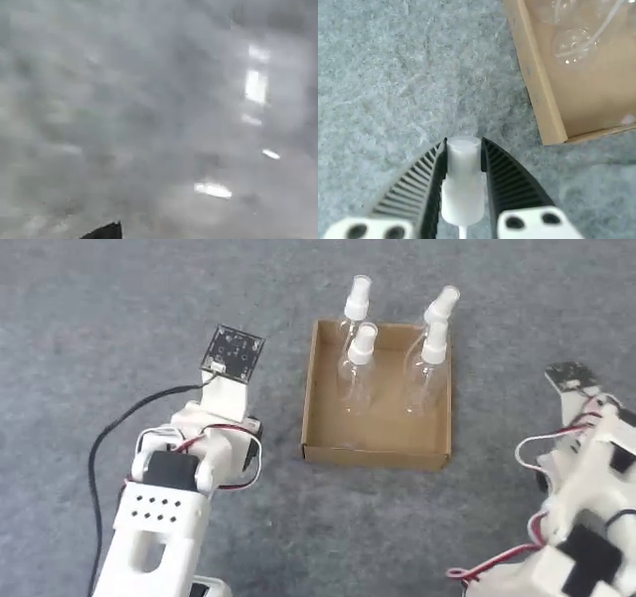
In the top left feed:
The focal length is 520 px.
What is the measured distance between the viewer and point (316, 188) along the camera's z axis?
0.14 meters

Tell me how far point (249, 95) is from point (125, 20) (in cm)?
3.5

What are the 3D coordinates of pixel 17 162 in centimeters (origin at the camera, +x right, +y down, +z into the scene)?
(-3.6, 1.1, 13.4)

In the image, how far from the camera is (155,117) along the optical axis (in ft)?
0.43

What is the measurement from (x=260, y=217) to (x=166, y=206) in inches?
1.02

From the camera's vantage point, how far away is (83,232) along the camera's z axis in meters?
0.14

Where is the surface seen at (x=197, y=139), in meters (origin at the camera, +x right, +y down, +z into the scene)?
(0.010, 0.005, 0.132)

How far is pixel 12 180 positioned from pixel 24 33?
3.8 centimetres

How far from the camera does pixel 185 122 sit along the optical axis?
0.13 meters

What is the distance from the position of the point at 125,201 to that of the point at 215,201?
0.02 metres

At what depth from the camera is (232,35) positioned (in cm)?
12.4

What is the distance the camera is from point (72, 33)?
0.12m

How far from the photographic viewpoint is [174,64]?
12.6cm

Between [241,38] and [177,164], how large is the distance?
0.04 metres

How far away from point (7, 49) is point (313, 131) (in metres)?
0.08

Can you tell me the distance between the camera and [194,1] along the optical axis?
12.2 centimetres

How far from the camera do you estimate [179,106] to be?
129mm

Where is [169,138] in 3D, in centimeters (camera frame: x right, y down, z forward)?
(0.3, 0.5, 13.2)
